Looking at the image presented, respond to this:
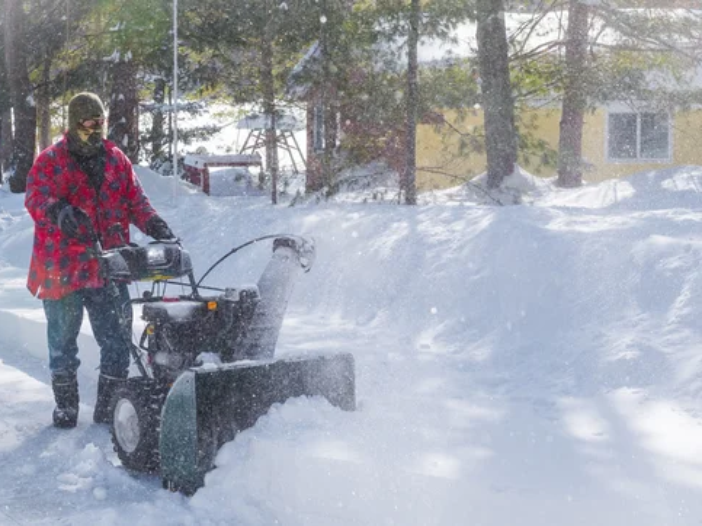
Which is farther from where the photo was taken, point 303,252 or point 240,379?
point 303,252

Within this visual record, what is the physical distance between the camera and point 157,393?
16.8 feet

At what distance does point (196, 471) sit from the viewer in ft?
15.6

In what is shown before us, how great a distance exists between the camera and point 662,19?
17644 mm

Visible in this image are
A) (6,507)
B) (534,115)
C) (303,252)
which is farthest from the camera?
(534,115)

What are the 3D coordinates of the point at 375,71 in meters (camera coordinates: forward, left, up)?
(15.72, -0.35, 2.75)

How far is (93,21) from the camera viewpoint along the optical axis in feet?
77.3

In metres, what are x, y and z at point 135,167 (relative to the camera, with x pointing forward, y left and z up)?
(20.38, 4.03, 1.78)

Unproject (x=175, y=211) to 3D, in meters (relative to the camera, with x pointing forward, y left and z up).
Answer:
(16.28, 2.63, 0.77)

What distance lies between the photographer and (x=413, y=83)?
14979 mm

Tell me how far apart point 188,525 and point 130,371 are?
9.59 feet

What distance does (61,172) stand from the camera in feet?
19.7

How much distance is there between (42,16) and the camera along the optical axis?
24.0m

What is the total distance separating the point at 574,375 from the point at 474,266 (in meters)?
2.44

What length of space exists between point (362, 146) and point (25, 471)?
36.5 feet

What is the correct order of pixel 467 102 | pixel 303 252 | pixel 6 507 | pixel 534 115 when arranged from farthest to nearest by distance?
1. pixel 534 115
2. pixel 467 102
3. pixel 303 252
4. pixel 6 507

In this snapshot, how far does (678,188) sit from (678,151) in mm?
8605

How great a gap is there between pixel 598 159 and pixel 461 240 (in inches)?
658

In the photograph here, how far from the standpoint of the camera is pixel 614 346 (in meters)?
7.03

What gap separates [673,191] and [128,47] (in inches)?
385

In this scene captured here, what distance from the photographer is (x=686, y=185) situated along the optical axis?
17433 millimetres

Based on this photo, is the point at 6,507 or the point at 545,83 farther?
the point at 545,83

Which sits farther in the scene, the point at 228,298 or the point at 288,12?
the point at 288,12
